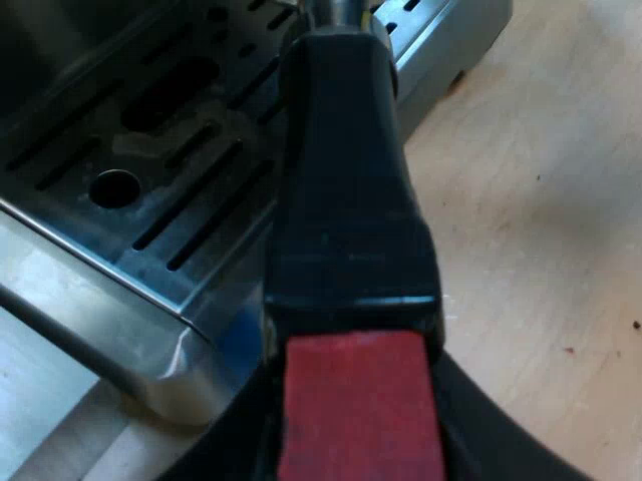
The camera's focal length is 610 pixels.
What's the z-distance of the slotted drip tray located at (150, 160) from the camera? In cm, please.
25.0
What's the z-distance of the point at (253, 41) from the camera? In cm, please.
29.7
How far is the point at (145, 167) from me, looking through this camera? In cm, please.
24.8
What's the distance from my viewpoint to the pale wooden table located at (542, 219)? In cm, please.
32.4
How far does the camera sit from the point at (347, 204)? In cm, please.
9.3
What's the z-distance of the point at (329, 117) from the camera? In cm, please.
10.8
